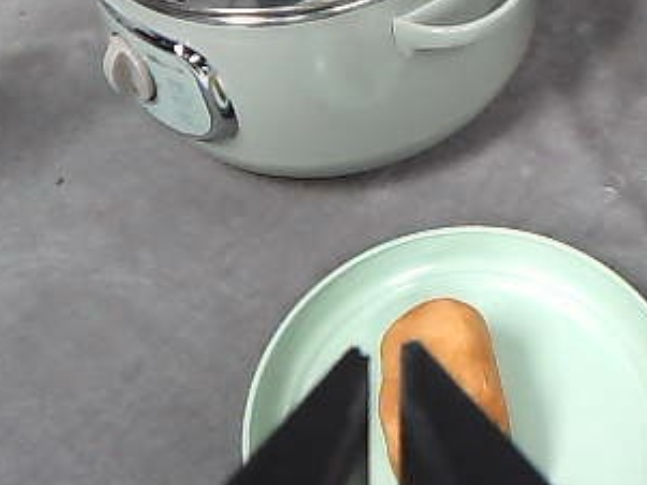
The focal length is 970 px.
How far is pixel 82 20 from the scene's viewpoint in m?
0.692

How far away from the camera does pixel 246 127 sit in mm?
507

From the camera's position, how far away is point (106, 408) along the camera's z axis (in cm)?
50.7

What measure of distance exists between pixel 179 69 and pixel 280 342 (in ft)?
0.477

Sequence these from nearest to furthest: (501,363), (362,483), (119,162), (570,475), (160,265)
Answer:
(362,483) < (570,475) < (501,363) < (160,265) < (119,162)

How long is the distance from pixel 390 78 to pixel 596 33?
0.181m

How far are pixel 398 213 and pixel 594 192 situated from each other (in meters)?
0.108

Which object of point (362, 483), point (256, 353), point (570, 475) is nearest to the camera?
point (362, 483)

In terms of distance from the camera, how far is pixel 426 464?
0.317ft

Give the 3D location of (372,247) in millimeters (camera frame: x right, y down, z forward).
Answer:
(25, 3, 497)

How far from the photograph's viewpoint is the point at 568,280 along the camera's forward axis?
475mm

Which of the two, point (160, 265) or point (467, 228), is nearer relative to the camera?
point (467, 228)

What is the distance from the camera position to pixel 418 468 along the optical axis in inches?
3.93

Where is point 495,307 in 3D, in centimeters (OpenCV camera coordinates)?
(8.6, 3.3, 48.5)

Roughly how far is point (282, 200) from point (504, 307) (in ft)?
0.485

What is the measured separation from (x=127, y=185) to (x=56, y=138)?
71 mm

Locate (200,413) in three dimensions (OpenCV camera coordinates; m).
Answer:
(-0.060, 0.083, 0.494)

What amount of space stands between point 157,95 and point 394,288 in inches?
6.42

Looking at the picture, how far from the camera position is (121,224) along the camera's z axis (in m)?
0.575

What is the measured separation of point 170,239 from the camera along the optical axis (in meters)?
0.561

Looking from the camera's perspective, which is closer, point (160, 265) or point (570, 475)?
point (570, 475)

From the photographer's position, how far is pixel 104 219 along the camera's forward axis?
0.580m
